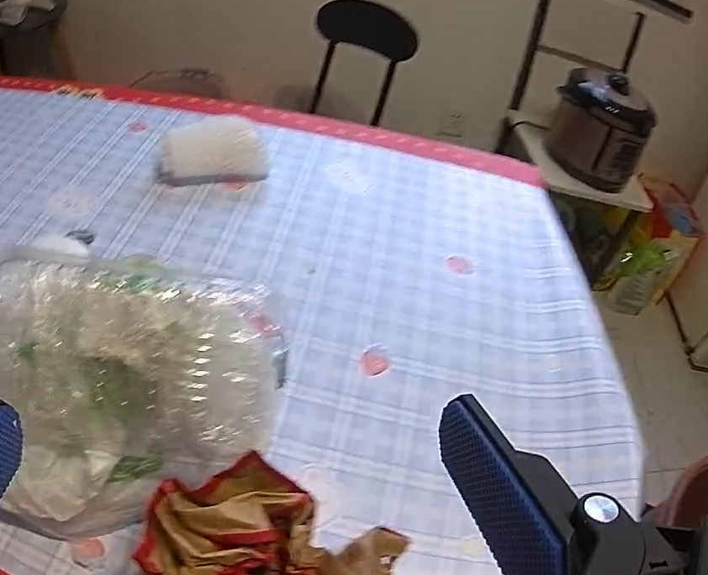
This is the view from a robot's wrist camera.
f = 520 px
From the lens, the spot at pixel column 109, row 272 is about 0.267 m away.
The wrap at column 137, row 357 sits 0.263 m from the camera.
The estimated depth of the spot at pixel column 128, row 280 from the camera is 0.268 m.
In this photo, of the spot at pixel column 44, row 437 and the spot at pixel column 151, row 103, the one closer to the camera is the spot at pixel column 44, row 437.
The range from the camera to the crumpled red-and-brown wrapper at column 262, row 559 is 0.270 m.
